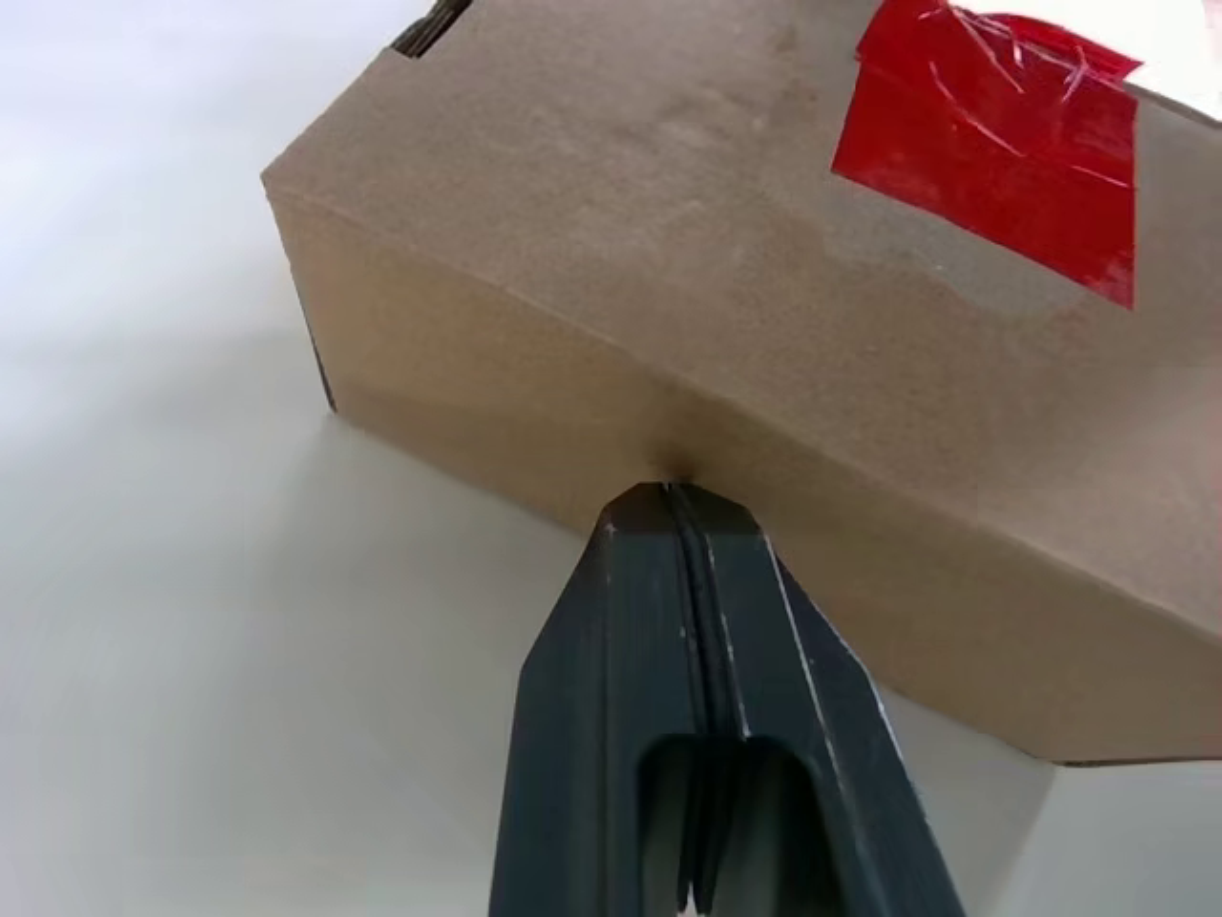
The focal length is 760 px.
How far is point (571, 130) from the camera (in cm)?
9.5
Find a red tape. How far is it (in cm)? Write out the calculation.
Pixel: (990, 123)
Edge pixels: (862, 65), (1133, 185)
Size in the image = √((1133 − 862)² + (185 − 65)²) = 296 px
Real size ≈ 4.4 cm
Distance from the camera = focal length × real size ÷ size in the image = 760 × 4.4 ÷ 296 = 11.3 cm
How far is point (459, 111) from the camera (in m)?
0.093
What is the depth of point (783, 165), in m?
0.099
